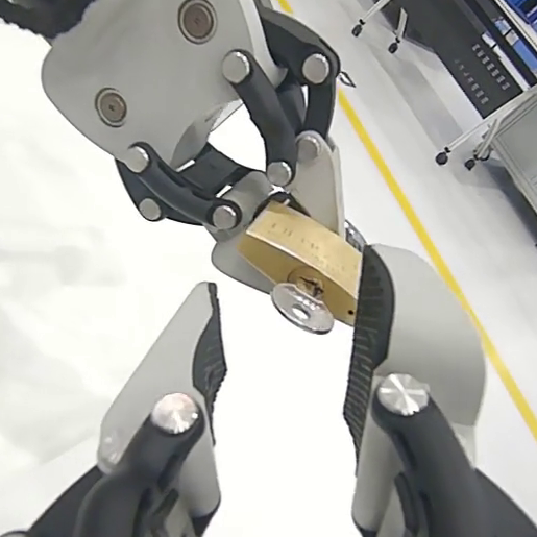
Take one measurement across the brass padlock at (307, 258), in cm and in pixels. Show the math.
Real size ≈ 2.1 cm
Endpoints: (293, 284), (325, 227)
Apparent size = √((325 - 293)² + (284 - 227)²) = 65 px
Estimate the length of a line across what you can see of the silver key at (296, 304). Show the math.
Real size ≈ 2.2 cm
Endpoints: (273, 288), (330, 328)
Apparent size = √((330 - 273)² + (328 - 288)²) = 70 px
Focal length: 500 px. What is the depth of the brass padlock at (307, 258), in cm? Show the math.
Distance = focal length · real size / apparent size = 500 · 2.1 / 65 = 16.2 cm
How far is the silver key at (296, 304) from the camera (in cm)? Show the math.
Distance = focal length · real size / apparent size = 500 · 2.2 / 70 = 15.7 cm
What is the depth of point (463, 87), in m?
2.877
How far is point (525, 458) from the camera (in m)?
1.783
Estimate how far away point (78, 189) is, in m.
0.391
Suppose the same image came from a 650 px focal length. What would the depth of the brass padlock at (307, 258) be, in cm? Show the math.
Distance = focal length · real size / apparent size = 650 · 2.1 / 65 = 21.0 cm
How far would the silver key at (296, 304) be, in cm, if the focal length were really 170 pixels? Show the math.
Distance = focal length · real size / apparent size = 170 · 2.2 / 70 = 5.3 cm
